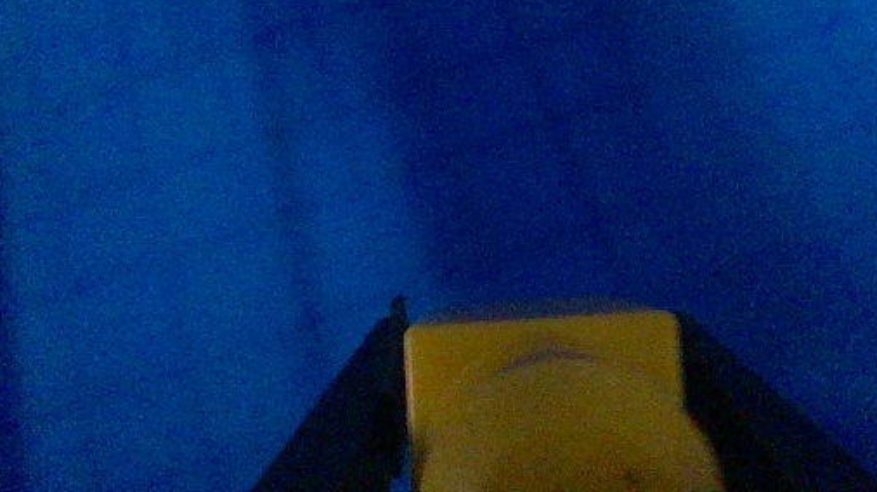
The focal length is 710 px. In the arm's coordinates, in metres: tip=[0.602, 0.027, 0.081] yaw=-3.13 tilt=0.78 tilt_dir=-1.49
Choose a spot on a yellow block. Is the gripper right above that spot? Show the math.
Yellow block: at (557, 451)
Where the gripper would land: (531, 352)
Gap right in the image ≈ 0.002 m
Gap up in the image ≈ -0.011 m
Image right, in the arm's axes = (cos(yaw), sin(yaw)) = (cos(-3.13), sin(-3.13)) = (-1.000, -0.012)
Image up, in the arm's axes = (-sin(yaw), cos(yaw)) = (0.012, -1.000)
Move = gap right × image right + gap up × image up = 0.002 × (-1.000, -0.012) + (-0.011) × (0.012, -1.000) = (-0.002, 0.011) m
Goal = tip + move = (0.602, 0.027) + (-0.002, 0.011) = (0.600, 0.038) m
Length of the move = √((-0.002)² + 0.011²) = 0.011 m
Lined up (within 0.02 m)? 0.011 < 0.02, so yes
